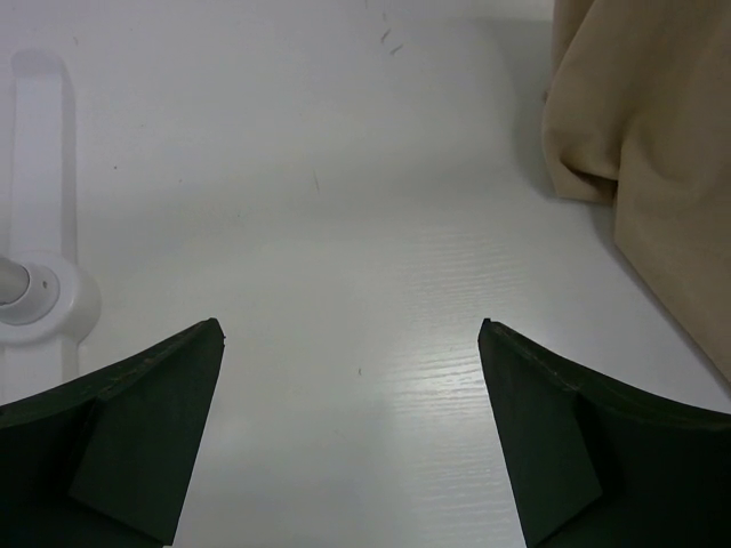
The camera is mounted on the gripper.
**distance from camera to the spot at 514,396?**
About 11 centimetres

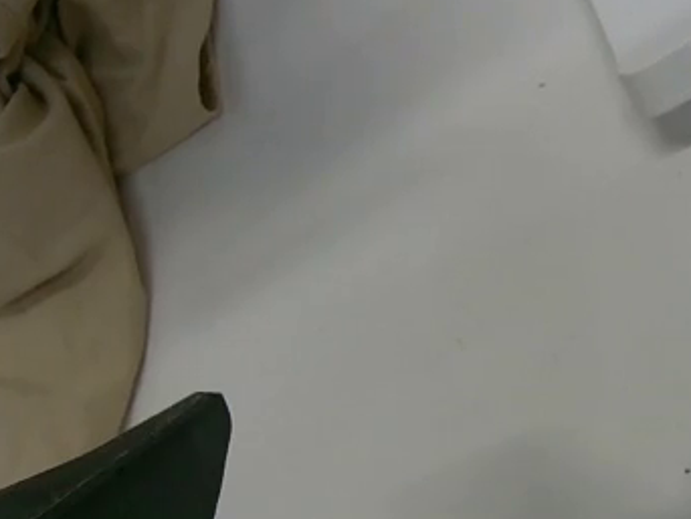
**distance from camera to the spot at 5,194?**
About 36 centimetres

